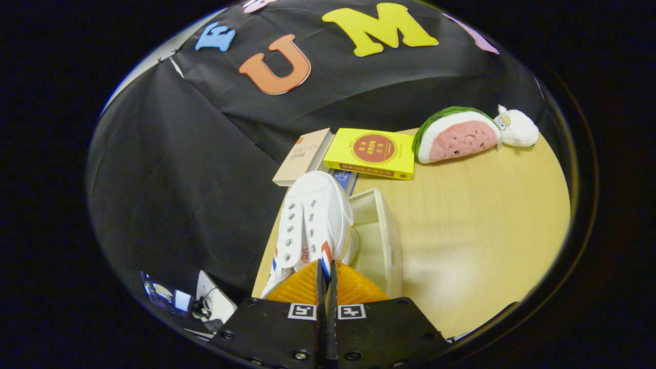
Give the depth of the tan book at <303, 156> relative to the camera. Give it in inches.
23.0 in

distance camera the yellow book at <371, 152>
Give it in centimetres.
48.2 cm

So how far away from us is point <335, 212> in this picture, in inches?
6.2 in

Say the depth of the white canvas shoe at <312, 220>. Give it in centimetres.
16.0 cm

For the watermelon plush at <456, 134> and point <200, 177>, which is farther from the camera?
Point <200, 177>

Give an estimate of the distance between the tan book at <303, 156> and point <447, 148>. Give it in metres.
0.478 m

